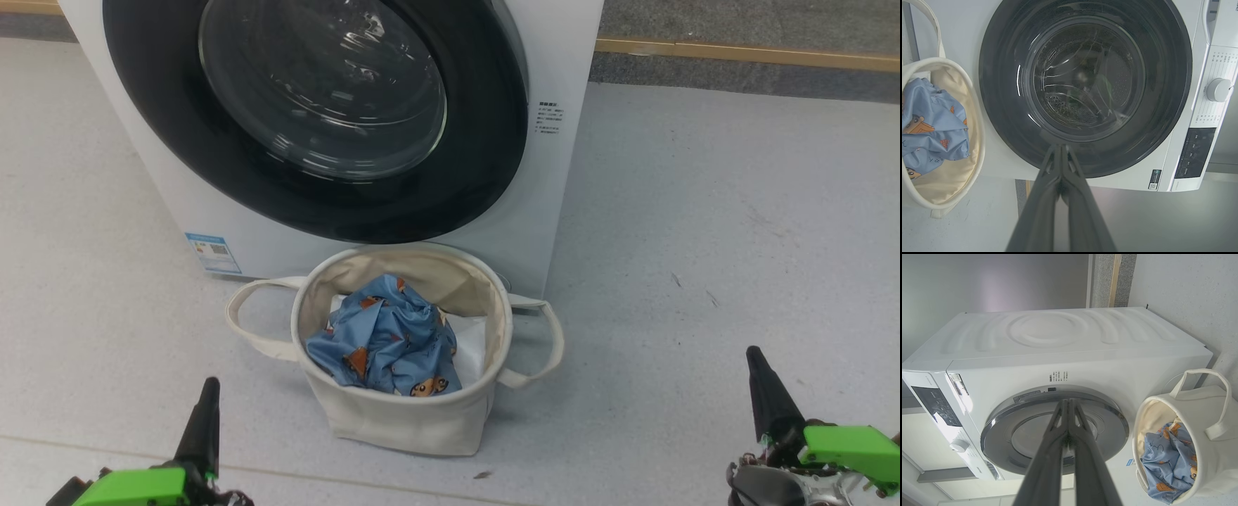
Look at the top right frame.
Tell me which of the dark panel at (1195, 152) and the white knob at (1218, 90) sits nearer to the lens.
The white knob

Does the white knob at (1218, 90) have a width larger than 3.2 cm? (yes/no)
Yes

